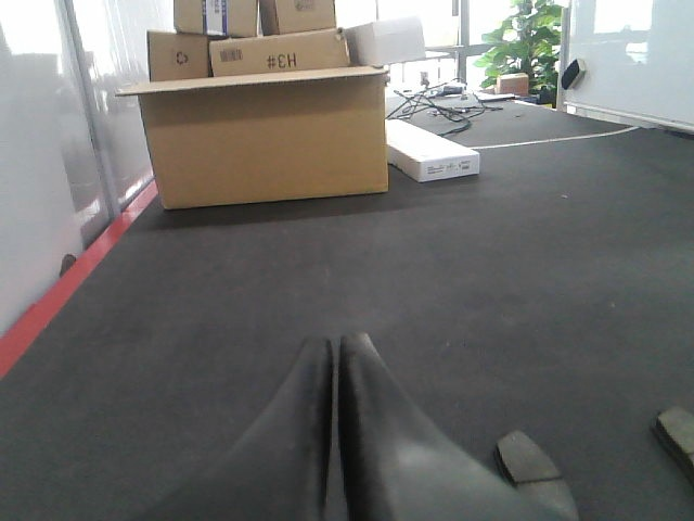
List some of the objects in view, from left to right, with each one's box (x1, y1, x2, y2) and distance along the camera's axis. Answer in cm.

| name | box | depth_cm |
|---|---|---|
| large brown cardboard box | [118, 67, 388, 208] | 103.3 |
| small brown cardboard box | [147, 30, 210, 81] | 102.0 |
| small brown cardboard box | [210, 28, 349, 76] | 100.5 |
| white box | [345, 16, 426, 66] | 92.4 |
| white box | [386, 119, 480, 182] | 116.8 |

